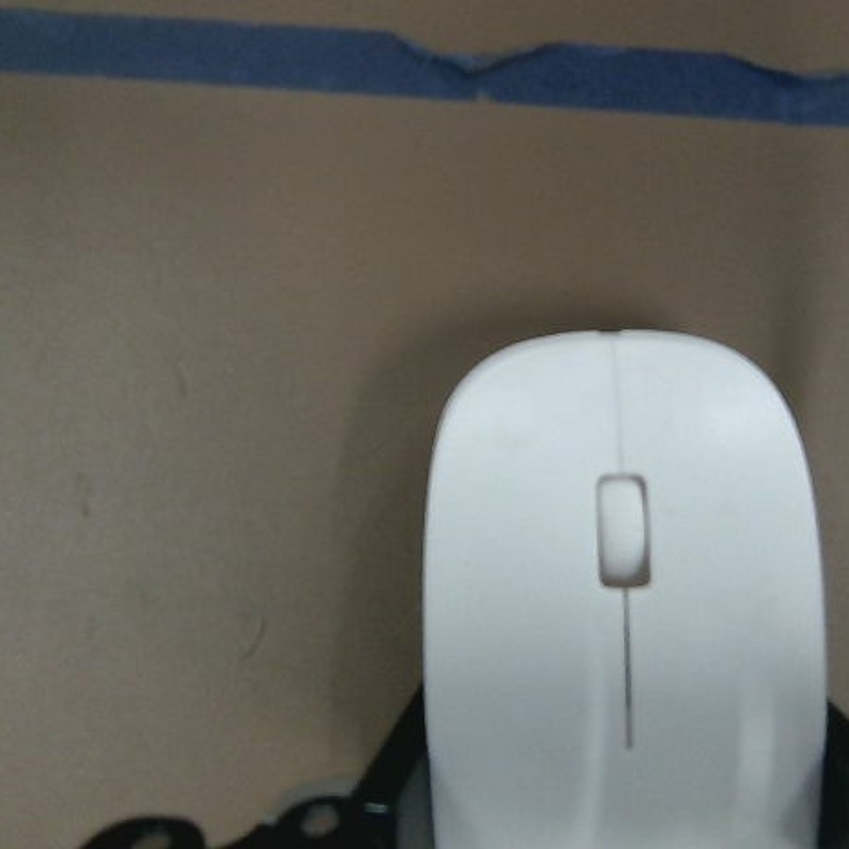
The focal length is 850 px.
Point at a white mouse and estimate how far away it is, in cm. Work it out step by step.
Pixel: (624, 637)
Edge pixels: (425, 590), (820, 590)
Span in pixels = 820 - 425 = 395 px
Actual span ~ 5.6 cm
Distance from the camera = focal length * actual span / span in pixels = 850 * 5.6 / 395 = 12.1 cm
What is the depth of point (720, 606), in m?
0.119
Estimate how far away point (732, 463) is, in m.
0.121
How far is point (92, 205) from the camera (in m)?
0.141
